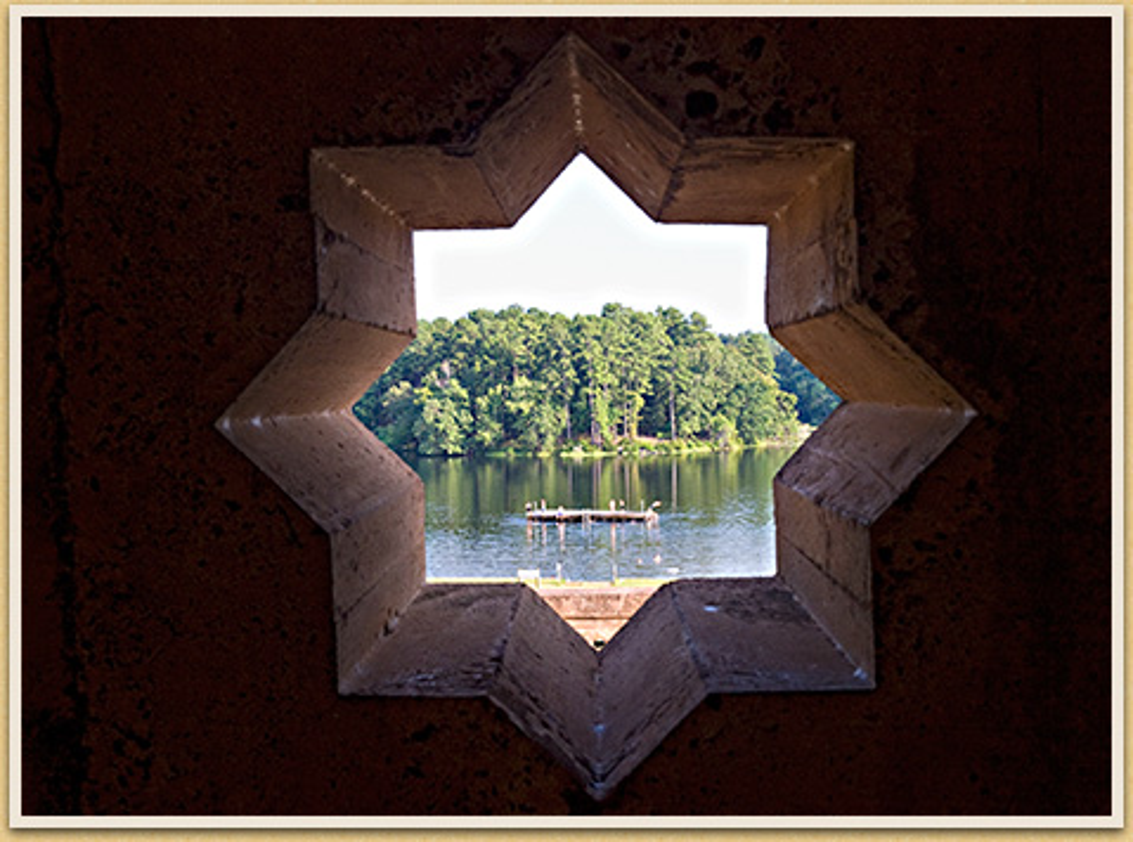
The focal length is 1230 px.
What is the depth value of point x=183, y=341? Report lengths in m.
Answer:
1.904
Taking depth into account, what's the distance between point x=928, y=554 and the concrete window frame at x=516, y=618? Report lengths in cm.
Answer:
65.4
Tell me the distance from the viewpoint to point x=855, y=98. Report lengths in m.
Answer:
1.900
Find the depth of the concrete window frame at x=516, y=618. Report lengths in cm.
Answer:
199.0
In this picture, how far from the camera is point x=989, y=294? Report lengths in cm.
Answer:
189.7
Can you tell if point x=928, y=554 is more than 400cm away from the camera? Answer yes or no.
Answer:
no
